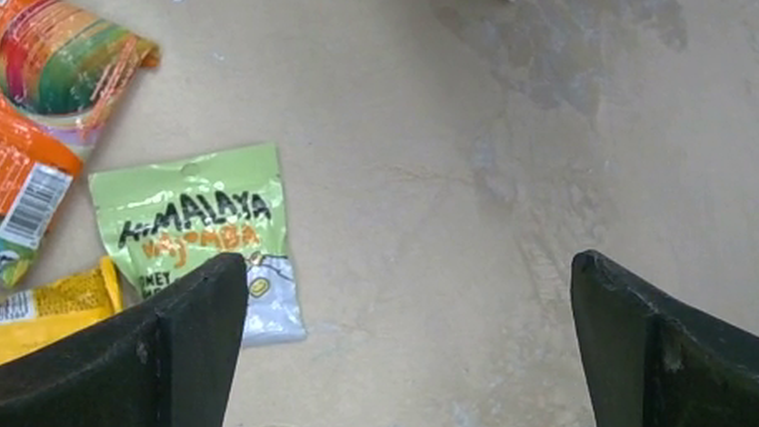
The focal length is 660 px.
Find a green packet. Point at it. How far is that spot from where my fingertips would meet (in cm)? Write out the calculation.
Where the fingertips would meet: pixel (408, 264), depth ≈ 15.0 cm
Green packet: pixel (195, 228), depth ≈ 32.0 cm
Forward = object depth − fingertip depth = 32.0 − 15.0 = 17.0 cm
Right of the fingertips ≈ -10.6 cm
Down from the fingertips ≈ 0.1 cm
Distance = √(forward² + right² + down²) = √(17.0² + (-10.6)² + 0.1²) = 20.0 cm
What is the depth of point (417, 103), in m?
0.371
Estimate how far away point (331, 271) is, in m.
0.348
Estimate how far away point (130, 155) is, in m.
0.326
